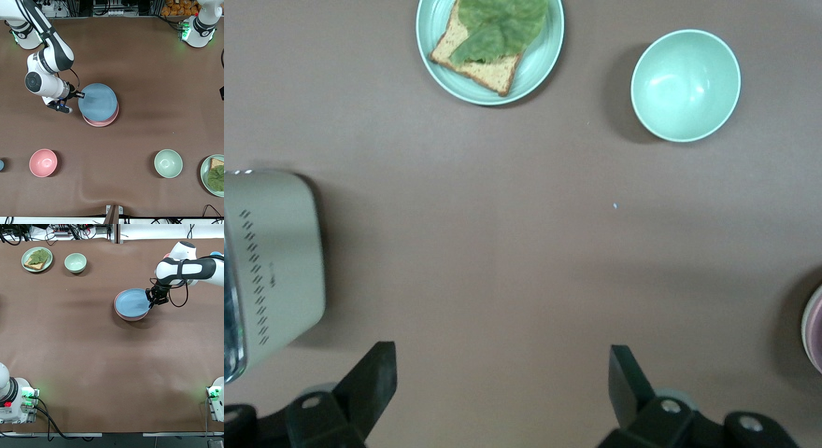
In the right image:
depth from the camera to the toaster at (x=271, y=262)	45cm
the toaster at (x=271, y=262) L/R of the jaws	left
